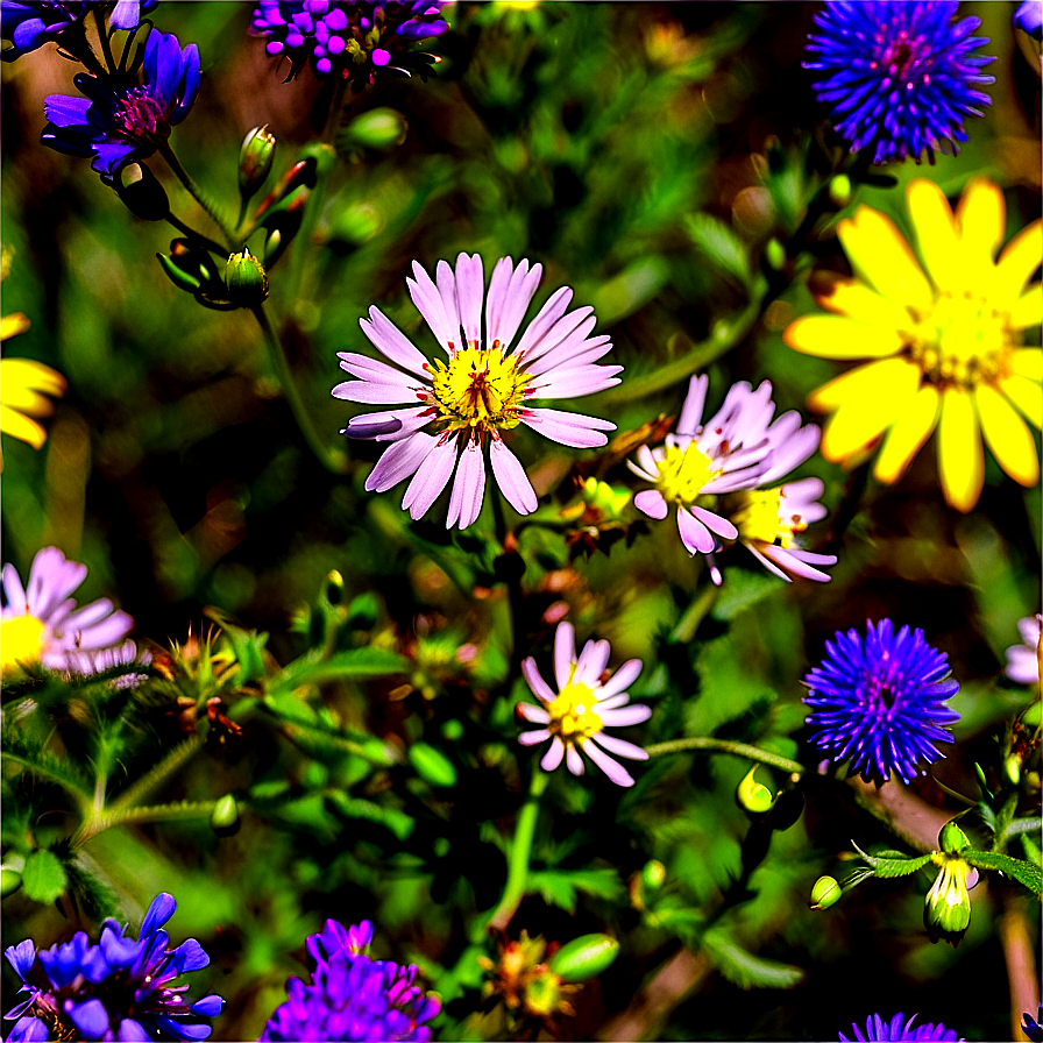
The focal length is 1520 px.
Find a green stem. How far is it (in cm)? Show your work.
Position in the image: (295, 397)
Edges: (254, 307), (334, 474)
Size in pixels = √((334 - 254)² + (474 - 307)²) = 185 px
Real size ≈ 2.0 cm
Depth = focal length · real size / size in pixels = 1520 · 2.0 / 185 = 16.4 cm
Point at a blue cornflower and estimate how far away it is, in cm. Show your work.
Position in the image: (881, 701)
Edges: (878, 623), (885, 781)
Size in pixels = √((885 - 878)² + (781 - 623)²) = 158 px
Real size ≈ 1.5 cm
Depth = focal length · real size / size in pixels = 1520 · 1.5 / 158 = 14.4 cm
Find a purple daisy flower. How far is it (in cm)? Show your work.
Position in the image: (475, 387)
Edges: (366, 482), (570, 298)
Size in pixels = √((570 - 366)² + (482 - 298)²) = 275 px
Real size ≈ 2.6 cm
Depth = focal length · real size / size in pixels = 1520 · 2.6 / 275 = 14.4 cm
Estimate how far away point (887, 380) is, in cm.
19.6
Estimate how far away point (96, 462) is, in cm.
21.0
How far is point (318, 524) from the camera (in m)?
0.209
